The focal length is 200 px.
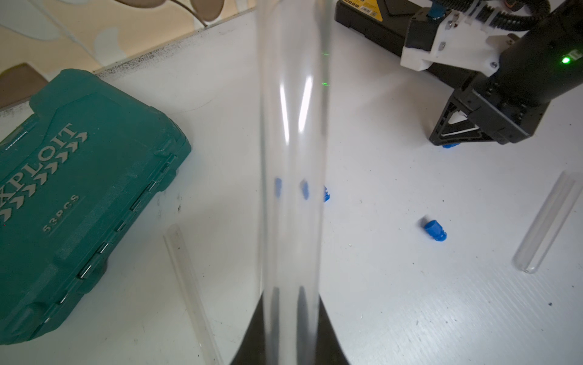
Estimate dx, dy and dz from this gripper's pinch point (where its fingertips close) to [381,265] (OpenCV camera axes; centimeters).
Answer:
(10.2, 3.8, 13.5)

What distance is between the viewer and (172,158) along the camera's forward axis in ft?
0.80

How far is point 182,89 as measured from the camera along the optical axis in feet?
1.04

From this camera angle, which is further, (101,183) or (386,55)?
(386,55)

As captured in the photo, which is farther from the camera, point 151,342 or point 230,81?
point 230,81

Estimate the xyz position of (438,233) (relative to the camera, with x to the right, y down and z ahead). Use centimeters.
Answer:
(16.9, 5.5, 23.3)

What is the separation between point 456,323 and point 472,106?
0.21m

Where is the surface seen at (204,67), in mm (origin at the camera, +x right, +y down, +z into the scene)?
(-142, -177, 334)

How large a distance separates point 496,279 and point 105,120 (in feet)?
1.55

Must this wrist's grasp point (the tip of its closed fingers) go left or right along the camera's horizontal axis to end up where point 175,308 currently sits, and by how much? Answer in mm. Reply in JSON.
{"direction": "left", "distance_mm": 124}

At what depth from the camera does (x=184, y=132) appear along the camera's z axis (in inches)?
11.44

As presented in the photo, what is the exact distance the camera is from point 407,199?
0.839ft

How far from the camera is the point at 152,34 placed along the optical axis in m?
0.35

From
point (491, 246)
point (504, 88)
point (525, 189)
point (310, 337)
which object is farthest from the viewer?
point (525, 189)

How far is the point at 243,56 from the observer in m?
0.34

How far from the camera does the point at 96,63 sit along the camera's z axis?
34.4 centimetres

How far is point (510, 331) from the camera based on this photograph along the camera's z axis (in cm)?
20.8

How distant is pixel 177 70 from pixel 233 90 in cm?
10.4

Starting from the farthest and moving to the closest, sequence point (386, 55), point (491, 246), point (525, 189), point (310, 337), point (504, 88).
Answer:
point (386, 55) → point (525, 189) → point (491, 246) → point (504, 88) → point (310, 337)

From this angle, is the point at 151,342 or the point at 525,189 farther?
the point at 525,189

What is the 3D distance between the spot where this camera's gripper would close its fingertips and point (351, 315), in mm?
157

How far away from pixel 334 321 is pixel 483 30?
316 millimetres

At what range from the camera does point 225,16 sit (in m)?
0.39

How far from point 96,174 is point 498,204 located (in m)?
0.46

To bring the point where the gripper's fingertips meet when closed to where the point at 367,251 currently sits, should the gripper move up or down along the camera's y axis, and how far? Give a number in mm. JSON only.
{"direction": "down", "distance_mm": 25}

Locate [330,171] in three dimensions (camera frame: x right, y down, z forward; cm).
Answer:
(5.2, -1.4, 26.9)

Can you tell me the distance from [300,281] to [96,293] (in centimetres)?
22.4
